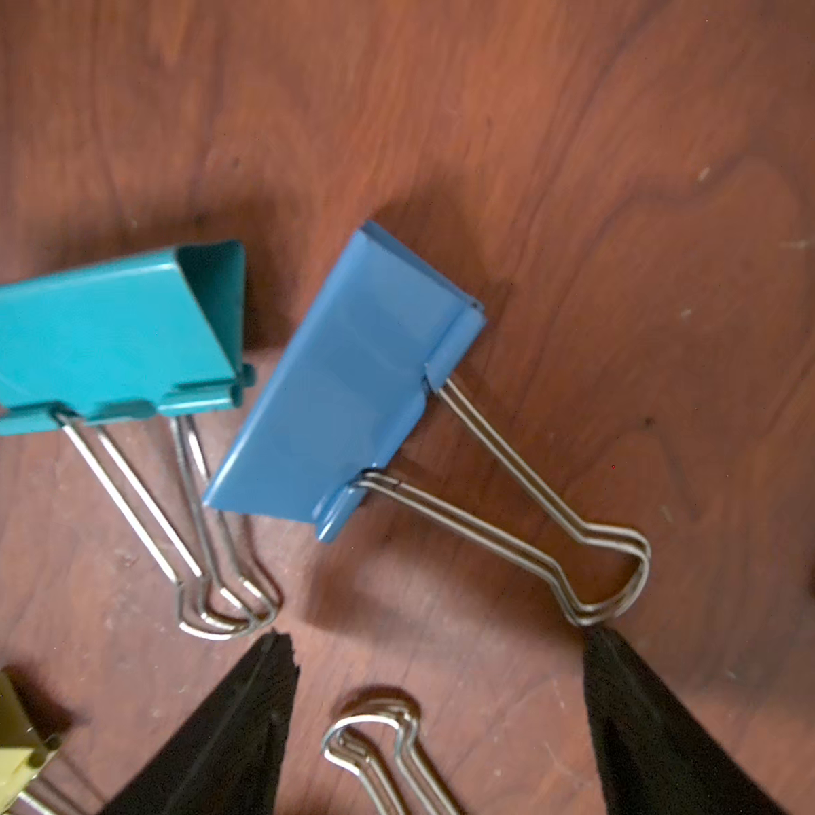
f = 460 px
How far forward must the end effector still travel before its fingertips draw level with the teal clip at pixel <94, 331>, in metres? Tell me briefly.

0.010 meters.

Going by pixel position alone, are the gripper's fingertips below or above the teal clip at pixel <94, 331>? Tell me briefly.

In the frame, the gripper's fingertips are below the teal clip at pixel <94, 331>.

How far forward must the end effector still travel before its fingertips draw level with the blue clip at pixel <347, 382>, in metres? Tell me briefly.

0.005 meters.

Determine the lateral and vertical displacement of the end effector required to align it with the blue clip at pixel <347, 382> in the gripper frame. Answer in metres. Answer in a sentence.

It's 0.016 meters to the left and 0.057 meters up in the gripper's frame.

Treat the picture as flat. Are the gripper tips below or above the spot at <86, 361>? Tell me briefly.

In the picture, the gripper tips are below the spot at <86, 361>.

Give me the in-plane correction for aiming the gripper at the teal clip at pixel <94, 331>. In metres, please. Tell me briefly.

I'd say 0.059 meters to the left and 0.064 meters up.

